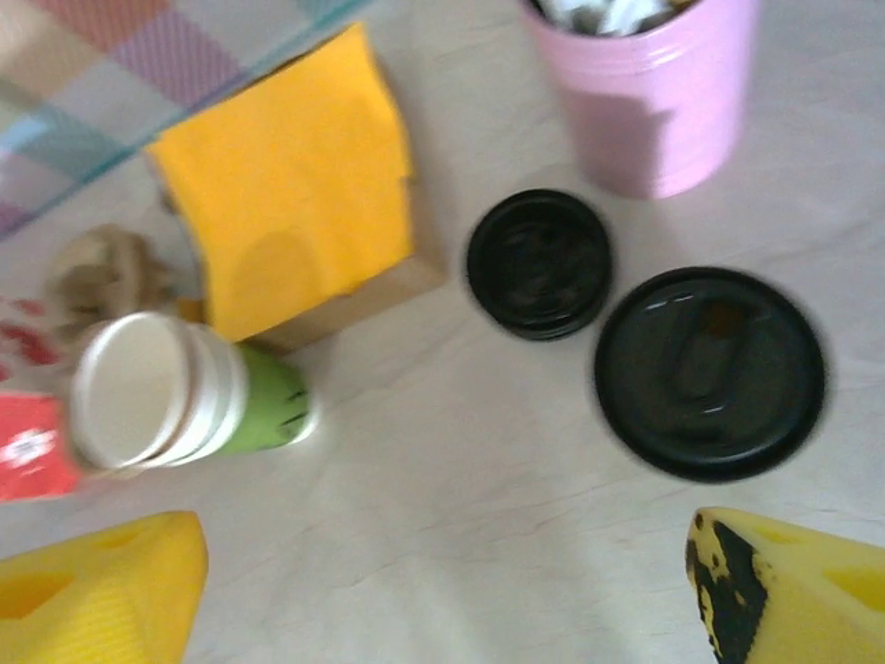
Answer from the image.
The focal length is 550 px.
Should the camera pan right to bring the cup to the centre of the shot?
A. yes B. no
A.
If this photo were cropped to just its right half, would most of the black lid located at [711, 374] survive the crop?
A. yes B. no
A.
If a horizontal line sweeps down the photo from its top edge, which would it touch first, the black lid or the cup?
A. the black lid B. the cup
B.
